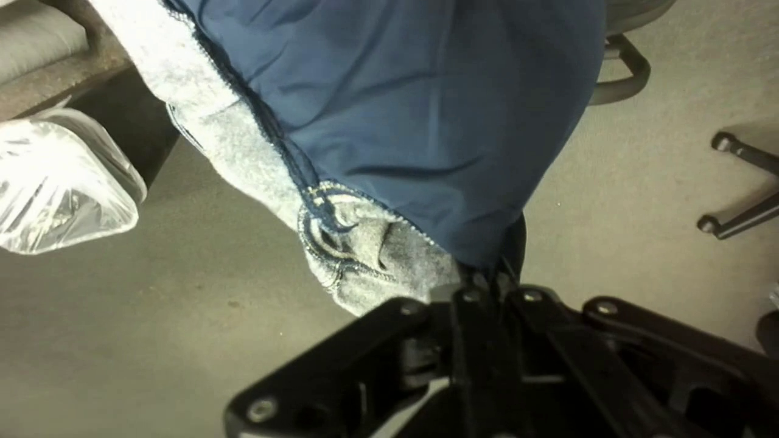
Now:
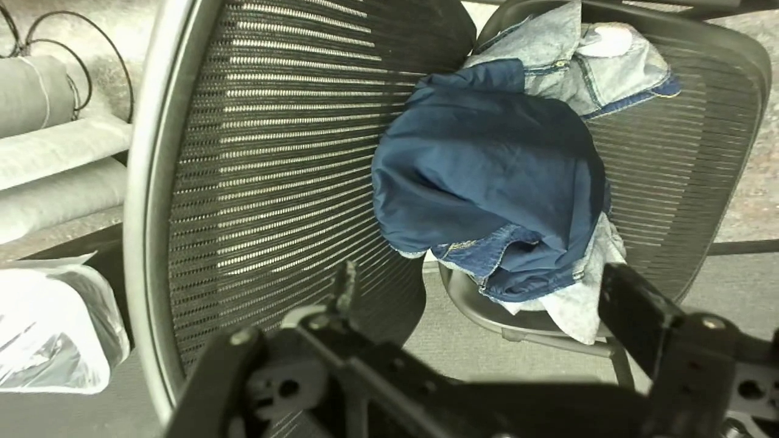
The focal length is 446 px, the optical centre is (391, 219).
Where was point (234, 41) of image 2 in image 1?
out of view
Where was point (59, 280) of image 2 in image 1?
[49, 122]
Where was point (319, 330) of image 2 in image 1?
on the gripper
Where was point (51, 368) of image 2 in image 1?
[78, 221]
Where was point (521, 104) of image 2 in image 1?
out of view
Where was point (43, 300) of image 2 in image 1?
[40, 150]
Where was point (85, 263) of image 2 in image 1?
[65, 106]
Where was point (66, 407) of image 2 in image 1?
[107, 281]
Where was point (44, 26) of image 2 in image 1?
out of view
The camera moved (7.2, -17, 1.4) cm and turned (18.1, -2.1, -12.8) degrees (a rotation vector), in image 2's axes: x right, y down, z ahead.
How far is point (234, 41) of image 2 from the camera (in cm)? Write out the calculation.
Match in image 1: out of view, so can't triangulate
Depth by eye ≈ 26.0 cm
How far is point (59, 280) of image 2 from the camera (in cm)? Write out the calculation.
Match in image 1: (49, 122)
Lens distortion: small
Without the rotation = (49, 122) rotated by (-18.1, 2.1, 12.8) degrees = (100, 197)
Shift in y = 197 - 280 = -83 px
Pixels from centre = 197 - 219 = -22 px
Depth = (focal length × move down - pixels from centre × move ahead) / shift = (446 × (-17) - (-22) × 1.4) / (-83) = (-7582 - (-30.8)) / (-83) = -7551.2 / (-83) = 91.0 cm
